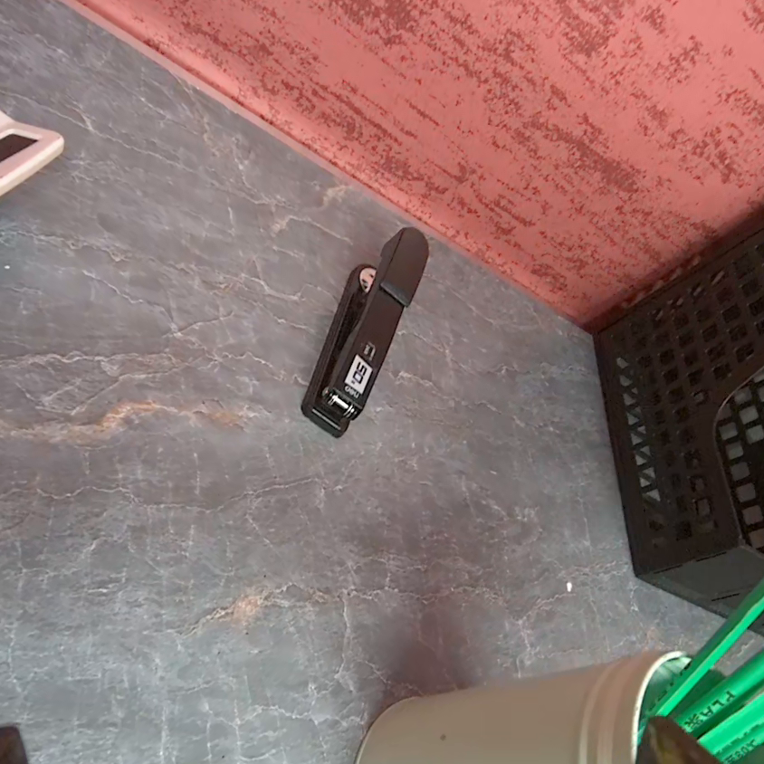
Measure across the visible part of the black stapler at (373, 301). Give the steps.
True span ≈ 14.6 cm
Edge pixels: (319, 424), (406, 227)
Span in the image = √((406 - 319)² + (424 - 227)²) = 215 px
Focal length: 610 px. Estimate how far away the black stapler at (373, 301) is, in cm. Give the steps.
Distance from the camera = focal length · true span / span in the image = 610 · 14.6 / 215 = 41.4 cm
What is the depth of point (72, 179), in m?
0.360
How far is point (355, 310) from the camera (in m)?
0.438
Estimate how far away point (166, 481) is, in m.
0.315
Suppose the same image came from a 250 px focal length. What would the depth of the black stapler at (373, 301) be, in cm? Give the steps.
Distance from the camera = focal length · true span / span in the image = 250 · 14.6 / 215 = 17.0 cm
